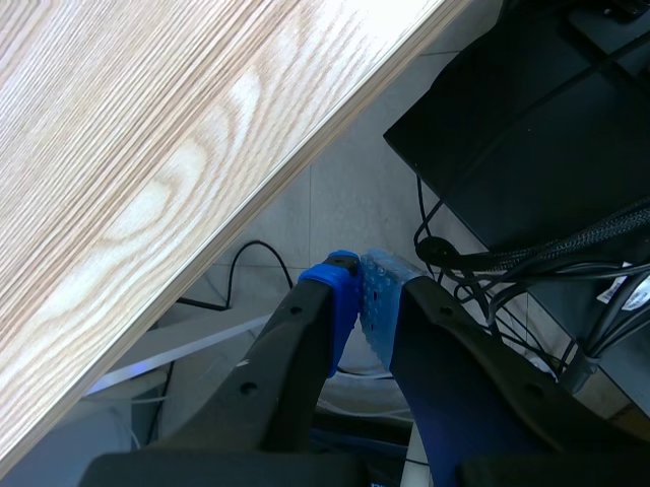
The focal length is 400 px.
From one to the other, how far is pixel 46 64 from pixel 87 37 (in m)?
0.024

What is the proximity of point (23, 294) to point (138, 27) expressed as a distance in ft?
0.405

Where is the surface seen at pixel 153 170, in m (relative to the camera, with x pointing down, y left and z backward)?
(-0.030, 0.066, -0.150)

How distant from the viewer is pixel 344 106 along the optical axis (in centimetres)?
12.9

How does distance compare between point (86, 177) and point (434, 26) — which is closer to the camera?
point (434, 26)

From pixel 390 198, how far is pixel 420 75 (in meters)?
0.262

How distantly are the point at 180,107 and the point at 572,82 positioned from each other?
28.7cm

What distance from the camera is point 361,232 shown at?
934mm

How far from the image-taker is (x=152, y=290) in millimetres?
153

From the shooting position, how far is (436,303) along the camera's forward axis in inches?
3.44

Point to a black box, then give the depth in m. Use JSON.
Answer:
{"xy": [528, 152], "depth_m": 0.306}

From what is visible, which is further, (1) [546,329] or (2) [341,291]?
(1) [546,329]

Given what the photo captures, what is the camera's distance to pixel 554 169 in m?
0.302

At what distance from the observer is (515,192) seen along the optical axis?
0.311 m

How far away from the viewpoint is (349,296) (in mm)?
109

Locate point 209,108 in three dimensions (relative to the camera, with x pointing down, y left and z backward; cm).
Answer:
(-5.1, 4.2, -14.1)

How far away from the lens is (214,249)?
0.152m

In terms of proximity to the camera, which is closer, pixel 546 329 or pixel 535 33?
pixel 535 33
